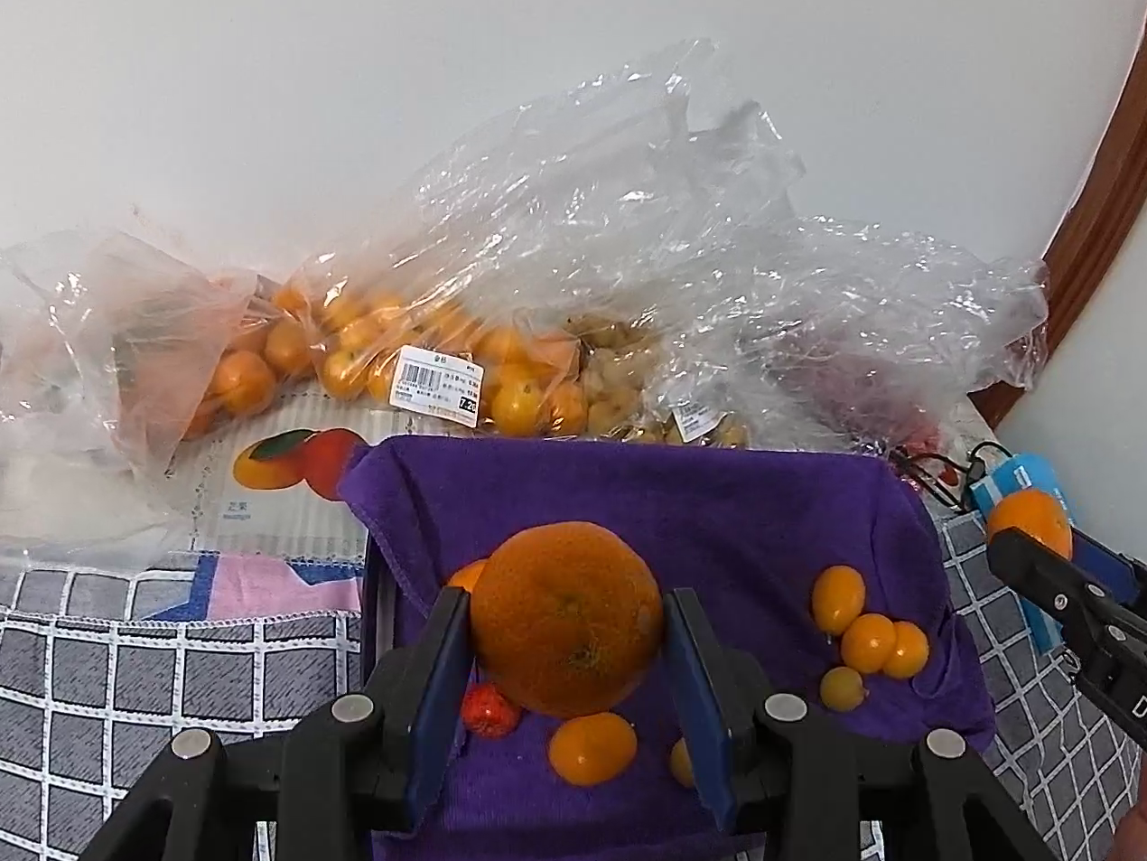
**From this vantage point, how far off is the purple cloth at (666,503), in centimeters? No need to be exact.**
31

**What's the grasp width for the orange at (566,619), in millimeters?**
39

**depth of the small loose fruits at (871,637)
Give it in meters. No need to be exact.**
0.25

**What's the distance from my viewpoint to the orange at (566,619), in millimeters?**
102

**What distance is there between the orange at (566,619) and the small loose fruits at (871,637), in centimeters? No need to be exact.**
23

